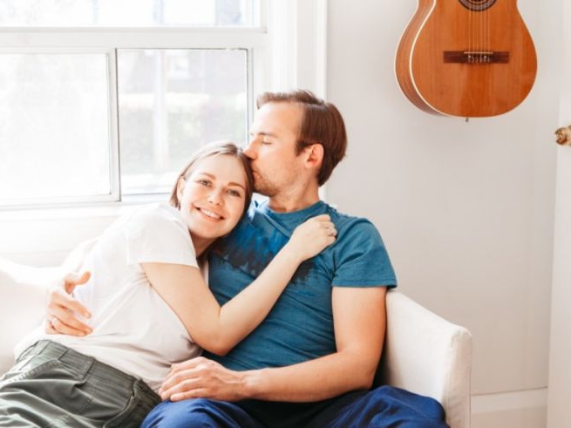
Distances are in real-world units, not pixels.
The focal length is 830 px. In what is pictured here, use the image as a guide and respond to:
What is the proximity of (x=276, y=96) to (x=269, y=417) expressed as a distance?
77 centimetres

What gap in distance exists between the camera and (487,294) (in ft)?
9.14

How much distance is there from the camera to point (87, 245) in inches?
81.5

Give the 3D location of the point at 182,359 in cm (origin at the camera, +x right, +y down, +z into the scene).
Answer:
(-23, 33, 185)

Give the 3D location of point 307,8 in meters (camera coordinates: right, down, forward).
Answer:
(0.07, -0.61, 2.47)

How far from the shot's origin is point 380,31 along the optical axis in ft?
8.39

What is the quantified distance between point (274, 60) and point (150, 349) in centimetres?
113

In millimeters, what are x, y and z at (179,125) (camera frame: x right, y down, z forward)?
(-337, -282, 2627)

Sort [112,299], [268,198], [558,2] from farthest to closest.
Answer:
[558,2] > [268,198] > [112,299]

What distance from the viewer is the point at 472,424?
9.23 feet

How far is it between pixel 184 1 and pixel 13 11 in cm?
51

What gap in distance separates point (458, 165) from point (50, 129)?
129cm

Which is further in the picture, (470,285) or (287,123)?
(470,285)

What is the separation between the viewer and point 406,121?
262cm

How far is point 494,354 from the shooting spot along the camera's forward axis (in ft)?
9.24

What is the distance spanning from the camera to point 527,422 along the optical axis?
288cm

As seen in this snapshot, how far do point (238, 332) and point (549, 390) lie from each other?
119cm

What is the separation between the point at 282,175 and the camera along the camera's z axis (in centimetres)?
199

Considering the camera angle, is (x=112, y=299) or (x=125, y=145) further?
(x=125, y=145)

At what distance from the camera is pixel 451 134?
8.79 feet

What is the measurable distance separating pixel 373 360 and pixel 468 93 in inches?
36.9

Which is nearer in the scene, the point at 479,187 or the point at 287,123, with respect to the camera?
the point at 287,123

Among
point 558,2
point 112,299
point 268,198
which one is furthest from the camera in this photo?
point 558,2
